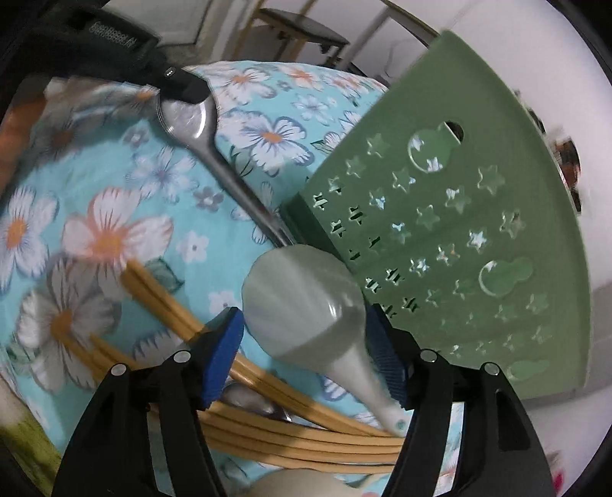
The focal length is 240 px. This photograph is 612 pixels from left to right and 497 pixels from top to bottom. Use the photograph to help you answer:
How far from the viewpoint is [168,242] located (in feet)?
0.387

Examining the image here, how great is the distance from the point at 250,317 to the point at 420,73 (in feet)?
0.482

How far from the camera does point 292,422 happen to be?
0.111 meters

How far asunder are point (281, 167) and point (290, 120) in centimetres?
6.5

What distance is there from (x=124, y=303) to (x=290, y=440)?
11.8cm

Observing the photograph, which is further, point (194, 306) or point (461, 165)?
point (194, 306)

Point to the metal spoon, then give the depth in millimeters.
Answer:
(199,138), 137 millimeters

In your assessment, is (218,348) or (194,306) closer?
(218,348)

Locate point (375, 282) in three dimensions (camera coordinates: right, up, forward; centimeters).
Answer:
(4.6, -1.9, 14.5)

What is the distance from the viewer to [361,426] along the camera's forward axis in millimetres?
120

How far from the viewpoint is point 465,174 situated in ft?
0.257

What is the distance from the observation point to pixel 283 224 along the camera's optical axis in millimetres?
156

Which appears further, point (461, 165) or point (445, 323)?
point (445, 323)

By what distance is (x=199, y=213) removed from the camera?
0.133 m

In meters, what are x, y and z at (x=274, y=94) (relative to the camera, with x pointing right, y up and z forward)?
(-0.030, 0.163, 0.202)

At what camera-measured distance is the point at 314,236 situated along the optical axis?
16.2 cm

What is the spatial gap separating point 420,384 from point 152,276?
0.430ft

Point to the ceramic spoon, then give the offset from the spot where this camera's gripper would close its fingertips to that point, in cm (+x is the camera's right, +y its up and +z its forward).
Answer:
[306,302], offset (0.0, 1.0, -0.7)

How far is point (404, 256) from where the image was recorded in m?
0.121
